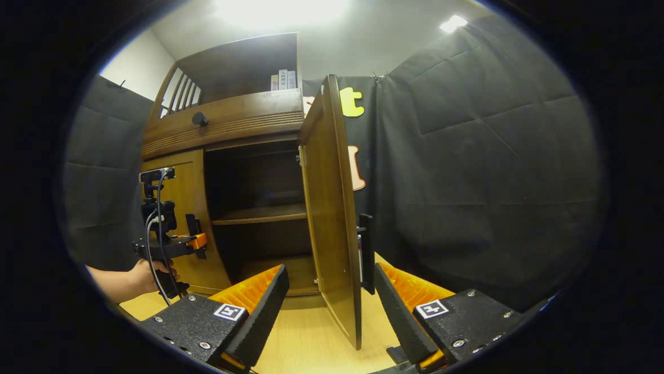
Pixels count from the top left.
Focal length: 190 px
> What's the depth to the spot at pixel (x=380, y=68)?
1180 mm.
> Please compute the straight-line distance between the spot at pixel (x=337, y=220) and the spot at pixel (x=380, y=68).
1581 mm.
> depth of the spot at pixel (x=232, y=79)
637 mm.
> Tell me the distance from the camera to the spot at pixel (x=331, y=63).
1142 mm.
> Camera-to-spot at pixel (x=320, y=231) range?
306 mm.
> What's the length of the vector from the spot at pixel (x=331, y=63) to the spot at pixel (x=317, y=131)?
1377 mm.
